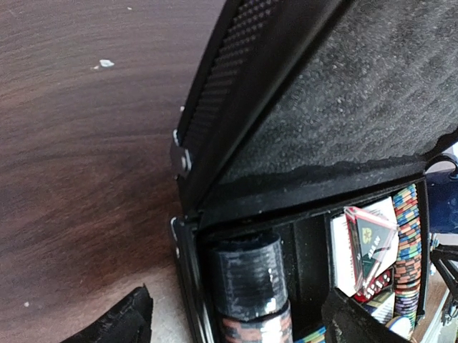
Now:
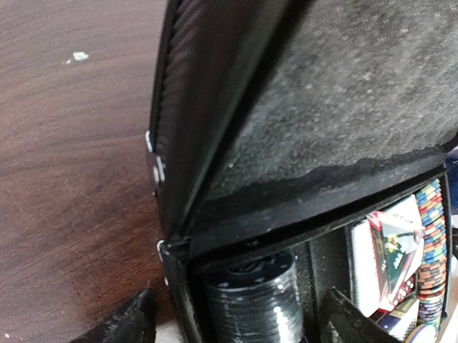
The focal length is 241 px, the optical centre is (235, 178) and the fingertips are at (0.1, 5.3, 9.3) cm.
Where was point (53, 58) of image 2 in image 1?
[82, 63]
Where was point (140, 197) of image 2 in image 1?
[155, 185]
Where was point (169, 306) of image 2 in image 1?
[174, 278]
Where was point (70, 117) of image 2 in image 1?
[97, 115]
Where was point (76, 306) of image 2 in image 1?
[94, 276]
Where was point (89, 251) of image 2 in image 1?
[110, 229]
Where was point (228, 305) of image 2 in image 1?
[227, 269]
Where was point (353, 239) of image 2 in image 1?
[331, 229]
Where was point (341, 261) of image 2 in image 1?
[321, 248]
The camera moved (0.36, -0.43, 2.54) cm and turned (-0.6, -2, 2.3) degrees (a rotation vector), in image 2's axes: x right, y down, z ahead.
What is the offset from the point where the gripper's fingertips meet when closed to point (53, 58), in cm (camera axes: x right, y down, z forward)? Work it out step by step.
Match in image 1: (82, 63)
Lens distortion: too large to triangulate
Depth by eye ≈ 8.6 cm
Right of the camera ≈ -9.1 cm
Down from the camera ≈ -6.0 cm
Offset = (right, down, depth) - fingertips = (-9.1, -6.0, 8.6) - (0.1, 5.3, 9.3) = (-9.2, -11.3, -0.7) cm
Between the fingers? no
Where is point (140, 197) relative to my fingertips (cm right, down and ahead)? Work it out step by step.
Match in image 1: (155, 185)
Lens distortion: small
Corrected for the turn = (155, 185) rotated by (0.6, 2, -2.3) degrees = (165, 185)
Disparity in x = 165 - 140 = 25 px
Pixels from centre = 165 - 235 = -70 px
Depth = (focal length · move right - pixels from centre · move ahead) / disparity = (241 · 0.36 - (-70) · 2.54) / 25 = (86.76 - (-177.8)) / 25 = 264.56 / 25 = 10.6 cm
Right of the camera ≈ -4.4 cm
Down from the camera ≈ 0.9 cm
Offset = (right, down, depth) - fingertips = (-4.4, 0.9, 10.6) - (0.1, 5.3, 9.3) = (-4.5, -4.4, 1.3) cm
Between the fingers? no
